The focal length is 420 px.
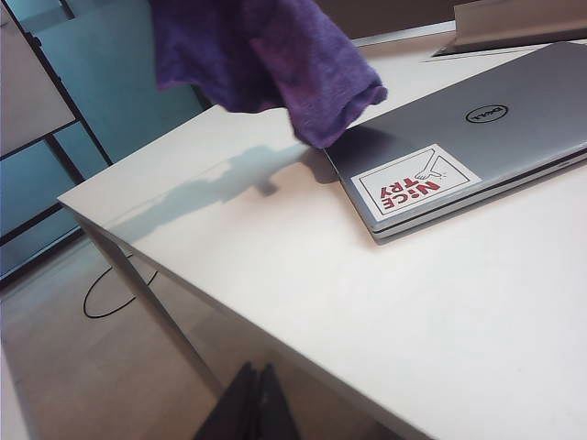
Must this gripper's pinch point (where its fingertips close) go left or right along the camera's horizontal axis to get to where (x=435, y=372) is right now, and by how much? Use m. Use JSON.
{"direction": "right", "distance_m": 0.087}

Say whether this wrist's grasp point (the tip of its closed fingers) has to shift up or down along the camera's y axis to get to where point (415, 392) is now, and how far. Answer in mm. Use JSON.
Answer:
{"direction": "down", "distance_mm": 60}

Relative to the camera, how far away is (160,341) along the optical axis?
151.7 cm

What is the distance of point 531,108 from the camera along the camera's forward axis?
41.3 centimetres

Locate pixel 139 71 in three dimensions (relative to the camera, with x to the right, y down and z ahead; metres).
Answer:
(-1.022, -0.945, 2.698)

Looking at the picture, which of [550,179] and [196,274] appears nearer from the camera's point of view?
[550,179]

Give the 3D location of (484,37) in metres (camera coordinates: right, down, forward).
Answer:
(0.325, -0.318, 0.733)

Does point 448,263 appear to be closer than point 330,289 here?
Yes

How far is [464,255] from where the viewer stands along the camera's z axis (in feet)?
1.005

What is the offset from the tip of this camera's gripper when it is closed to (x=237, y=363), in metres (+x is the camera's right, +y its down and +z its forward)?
(-0.181, 0.408, 1.190)

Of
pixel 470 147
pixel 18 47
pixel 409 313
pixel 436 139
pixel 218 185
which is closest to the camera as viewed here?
pixel 409 313

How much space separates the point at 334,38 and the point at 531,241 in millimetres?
247

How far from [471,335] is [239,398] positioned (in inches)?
7.98

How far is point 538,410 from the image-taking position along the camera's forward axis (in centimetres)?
20.3

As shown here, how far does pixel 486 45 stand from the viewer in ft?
2.228

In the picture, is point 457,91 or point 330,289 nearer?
point 330,289

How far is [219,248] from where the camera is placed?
0.444m

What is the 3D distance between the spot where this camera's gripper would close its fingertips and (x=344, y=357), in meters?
0.187

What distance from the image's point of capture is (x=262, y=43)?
0.396 metres

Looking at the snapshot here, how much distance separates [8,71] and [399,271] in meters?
1.477

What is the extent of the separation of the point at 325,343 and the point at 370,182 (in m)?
0.179

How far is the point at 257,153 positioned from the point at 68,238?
2.425 meters

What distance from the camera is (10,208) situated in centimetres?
240.2

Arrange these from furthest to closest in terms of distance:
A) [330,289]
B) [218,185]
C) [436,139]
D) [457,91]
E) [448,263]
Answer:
[218,185], [457,91], [436,139], [330,289], [448,263]

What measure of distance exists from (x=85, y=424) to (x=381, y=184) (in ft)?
4.457

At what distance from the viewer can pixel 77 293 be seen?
205.2 centimetres

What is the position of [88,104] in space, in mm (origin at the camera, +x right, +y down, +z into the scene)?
(-1262, -683, 2518)
